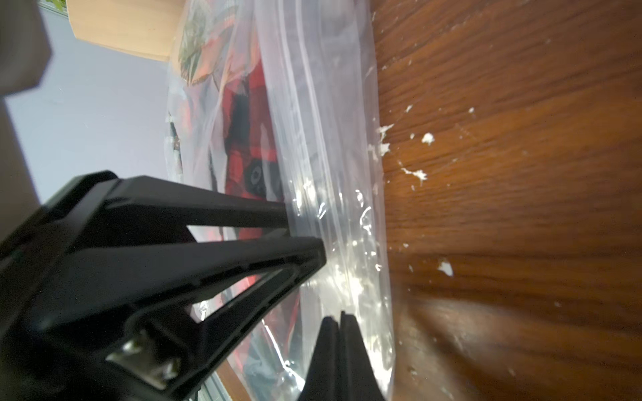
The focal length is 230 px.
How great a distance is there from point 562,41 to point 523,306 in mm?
83

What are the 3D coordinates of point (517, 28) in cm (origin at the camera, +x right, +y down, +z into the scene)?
(7.0, -5.7, 8.0)

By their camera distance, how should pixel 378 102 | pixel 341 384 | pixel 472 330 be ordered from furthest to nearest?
1. pixel 378 102
2. pixel 472 330
3. pixel 341 384

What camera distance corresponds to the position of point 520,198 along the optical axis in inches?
3.13

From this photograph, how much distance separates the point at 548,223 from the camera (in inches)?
2.94

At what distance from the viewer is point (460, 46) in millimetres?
93

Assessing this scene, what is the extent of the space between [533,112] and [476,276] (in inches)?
2.33

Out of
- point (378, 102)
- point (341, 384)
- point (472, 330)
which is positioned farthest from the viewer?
point (378, 102)

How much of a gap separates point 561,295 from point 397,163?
0.072 metres

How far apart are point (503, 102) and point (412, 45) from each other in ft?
0.156

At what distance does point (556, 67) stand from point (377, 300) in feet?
0.363

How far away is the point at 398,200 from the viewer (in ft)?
0.366

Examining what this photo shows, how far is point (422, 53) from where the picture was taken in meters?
0.103

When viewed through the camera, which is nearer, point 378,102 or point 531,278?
point 531,278

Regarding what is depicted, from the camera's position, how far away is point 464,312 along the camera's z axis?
94 millimetres

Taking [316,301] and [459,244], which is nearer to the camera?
[459,244]

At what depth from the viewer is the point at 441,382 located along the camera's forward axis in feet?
0.324

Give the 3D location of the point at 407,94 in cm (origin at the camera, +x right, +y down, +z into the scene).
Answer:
(4.1, -4.7, 10.8)

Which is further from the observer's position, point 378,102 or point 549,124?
point 378,102

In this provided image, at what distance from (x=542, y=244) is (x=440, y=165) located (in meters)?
0.042

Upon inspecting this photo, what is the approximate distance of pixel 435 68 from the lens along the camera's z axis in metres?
0.099

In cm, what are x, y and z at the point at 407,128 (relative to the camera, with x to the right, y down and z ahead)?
(4.1, -3.2, 10.7)

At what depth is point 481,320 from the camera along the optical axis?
3.50 inches
